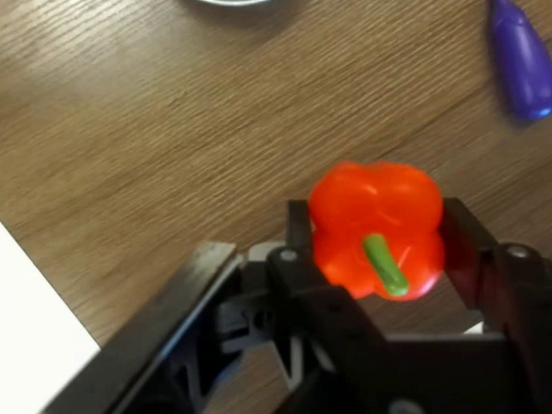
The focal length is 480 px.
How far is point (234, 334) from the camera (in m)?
0.118
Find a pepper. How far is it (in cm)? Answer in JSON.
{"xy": [378, 205], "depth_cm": 15.5}
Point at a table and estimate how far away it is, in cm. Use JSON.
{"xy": [169, 134], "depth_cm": 31.9}
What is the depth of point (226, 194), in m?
0.331
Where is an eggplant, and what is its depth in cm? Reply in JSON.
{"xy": [523, 62], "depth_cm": 31.1}
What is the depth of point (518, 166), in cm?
34.9
